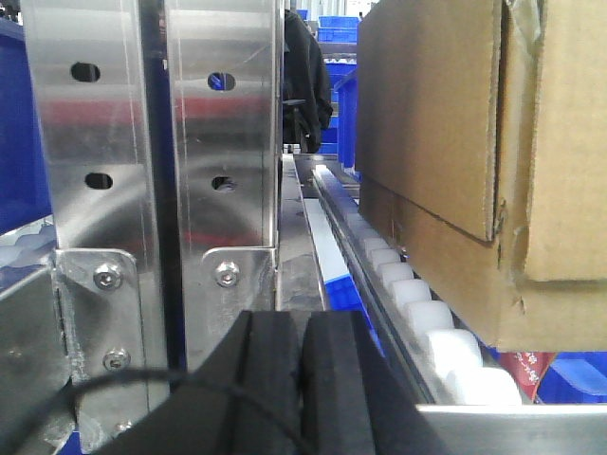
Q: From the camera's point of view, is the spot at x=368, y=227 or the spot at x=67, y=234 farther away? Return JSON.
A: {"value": "spot at x=368, y=227"}
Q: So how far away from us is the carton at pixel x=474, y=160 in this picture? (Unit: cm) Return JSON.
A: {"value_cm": 23.0}
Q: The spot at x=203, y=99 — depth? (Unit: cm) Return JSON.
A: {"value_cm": 21.3}
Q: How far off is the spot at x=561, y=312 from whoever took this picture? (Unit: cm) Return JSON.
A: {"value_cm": 22.6}
